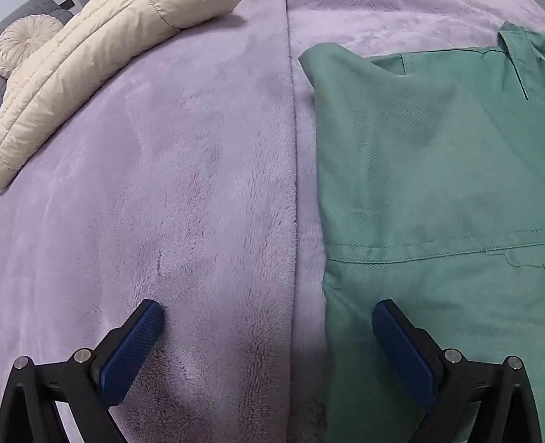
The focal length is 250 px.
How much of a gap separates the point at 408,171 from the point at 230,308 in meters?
0.102

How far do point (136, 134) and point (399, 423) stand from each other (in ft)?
0.711

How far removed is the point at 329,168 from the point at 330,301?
60mm

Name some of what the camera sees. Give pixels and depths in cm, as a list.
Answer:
- bed (190, 202): 12.5 cm

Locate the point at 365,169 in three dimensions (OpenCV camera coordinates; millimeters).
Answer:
(42, -24, 109)

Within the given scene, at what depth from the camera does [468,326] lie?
0.076m

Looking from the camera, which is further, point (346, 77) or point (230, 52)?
point (230, 52)

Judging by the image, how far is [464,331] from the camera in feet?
0.249

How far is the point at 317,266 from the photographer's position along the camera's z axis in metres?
0.118

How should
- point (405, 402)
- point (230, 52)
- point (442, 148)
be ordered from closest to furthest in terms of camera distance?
1. point (405, 402)
2. point (442, 148)
3. point (230, 52)

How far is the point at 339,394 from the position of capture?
0.088 meters

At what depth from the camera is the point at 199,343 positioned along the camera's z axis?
10.0 cm

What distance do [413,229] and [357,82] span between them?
84mm

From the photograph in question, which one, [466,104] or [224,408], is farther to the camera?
[466,104]

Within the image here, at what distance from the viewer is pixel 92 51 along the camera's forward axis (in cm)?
14.9

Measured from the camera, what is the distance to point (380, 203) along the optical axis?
0.102 metres

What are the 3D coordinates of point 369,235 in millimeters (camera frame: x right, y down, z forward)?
(40, 6, 101)

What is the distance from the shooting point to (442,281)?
0.086m
